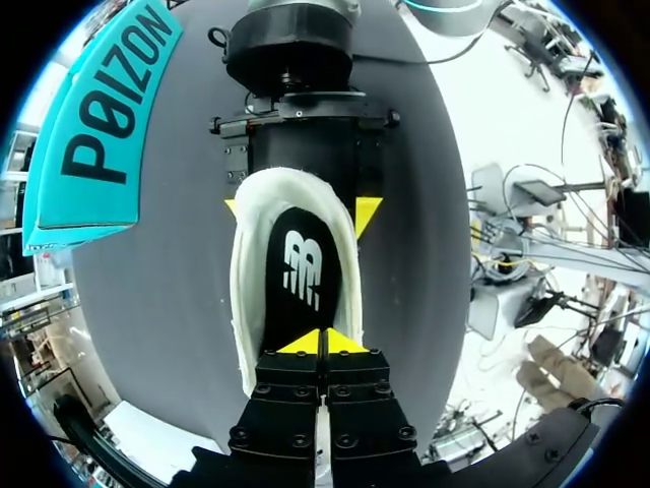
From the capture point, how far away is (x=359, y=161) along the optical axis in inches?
5.81

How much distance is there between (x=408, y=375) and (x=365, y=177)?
22.5 cm

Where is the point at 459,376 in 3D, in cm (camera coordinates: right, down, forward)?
(89.1, 84.5, 103.5)

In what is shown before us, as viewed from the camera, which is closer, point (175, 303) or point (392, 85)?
point (392, 85)

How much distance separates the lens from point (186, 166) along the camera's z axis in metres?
0.19

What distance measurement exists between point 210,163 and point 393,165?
189mm

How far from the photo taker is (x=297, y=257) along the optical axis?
0.16m

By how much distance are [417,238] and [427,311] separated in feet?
0.26

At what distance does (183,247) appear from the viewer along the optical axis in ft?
0.65

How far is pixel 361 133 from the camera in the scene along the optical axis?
14.0 centimetres

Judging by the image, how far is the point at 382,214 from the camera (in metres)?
0.20

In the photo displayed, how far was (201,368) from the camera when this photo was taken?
0.697 feet

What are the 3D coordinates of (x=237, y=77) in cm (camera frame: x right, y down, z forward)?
(-5.1, -9.9, 8.6)

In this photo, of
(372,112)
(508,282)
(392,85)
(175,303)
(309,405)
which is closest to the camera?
(309,405)

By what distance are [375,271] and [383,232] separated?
0.126 feet

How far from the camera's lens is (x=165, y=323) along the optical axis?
20.8cm

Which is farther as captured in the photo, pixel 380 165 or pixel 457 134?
pixel 457 134

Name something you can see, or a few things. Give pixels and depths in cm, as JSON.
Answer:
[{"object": "black insole", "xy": [300, 268], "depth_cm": 16.3}]
